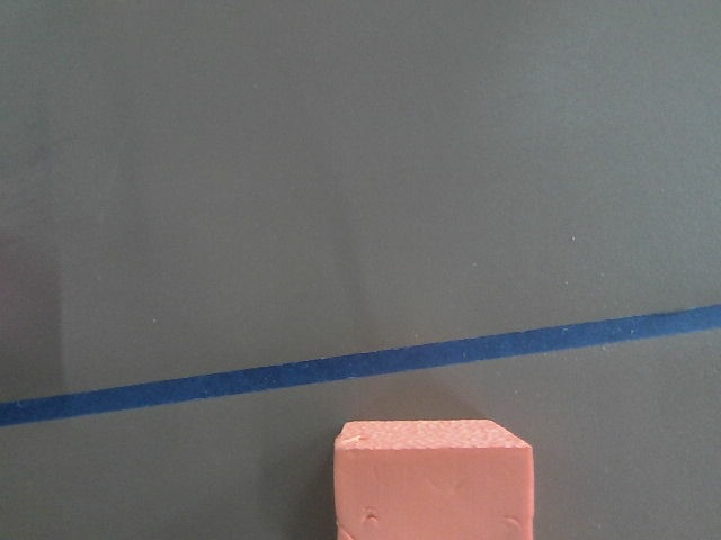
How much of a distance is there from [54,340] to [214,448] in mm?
85

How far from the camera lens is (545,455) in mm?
208

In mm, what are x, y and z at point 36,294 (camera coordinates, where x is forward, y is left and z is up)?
(229, 142, -10)

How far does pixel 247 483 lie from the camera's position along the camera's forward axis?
211 millimetres

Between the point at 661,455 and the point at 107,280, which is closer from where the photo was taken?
the point at 661,455

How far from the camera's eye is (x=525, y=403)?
0.212m

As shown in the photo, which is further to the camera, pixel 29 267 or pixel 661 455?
pixel 29 267

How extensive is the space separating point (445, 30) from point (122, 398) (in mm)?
216

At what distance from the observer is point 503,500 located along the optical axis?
0.492 feet

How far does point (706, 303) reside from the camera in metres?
0.214

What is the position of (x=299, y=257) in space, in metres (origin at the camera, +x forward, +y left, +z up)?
(0.226, 0.027, 0.007)

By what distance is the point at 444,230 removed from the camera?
8.84 inches

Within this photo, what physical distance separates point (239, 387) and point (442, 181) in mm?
123

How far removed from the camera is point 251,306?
22.4 cm

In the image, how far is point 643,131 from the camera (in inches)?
8.94

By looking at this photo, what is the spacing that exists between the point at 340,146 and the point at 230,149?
5.0 cm

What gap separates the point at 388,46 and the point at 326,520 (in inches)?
8.12

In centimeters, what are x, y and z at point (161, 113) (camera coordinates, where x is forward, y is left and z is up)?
(24.0, 9.1, 7.3)

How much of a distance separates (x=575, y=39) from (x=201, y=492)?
253 millimetres

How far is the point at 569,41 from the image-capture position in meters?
0.235
